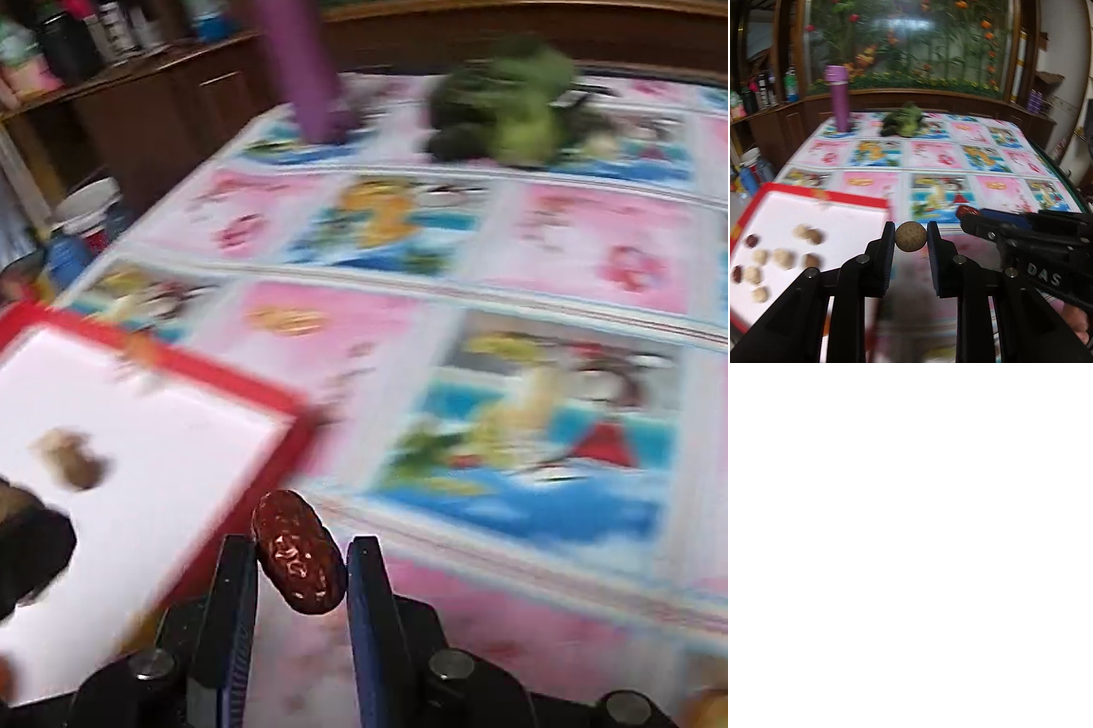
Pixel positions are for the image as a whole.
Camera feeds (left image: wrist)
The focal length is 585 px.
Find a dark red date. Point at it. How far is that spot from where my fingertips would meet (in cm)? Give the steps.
Where the fingertips would meet: pixel (304, 561), depth ≈ 12.9 cm
Dark red date: pixel (297, 552), depth ≈ 11.1 cm
Forward = object depth − fingertip depth = 11.1 − 12.9 = -1.8 cm
Right of the fingertips ≈ -0.2 cm
Down from the fingertips ≈ -0.7 cm
Straight-line distance = √(forward² + right² + down²) = √((-1.8)² + (-0.2)² + (-0.7)²) = 1.9 cm
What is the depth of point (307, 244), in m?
0.395
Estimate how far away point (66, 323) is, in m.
0.364
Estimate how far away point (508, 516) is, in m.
0.217
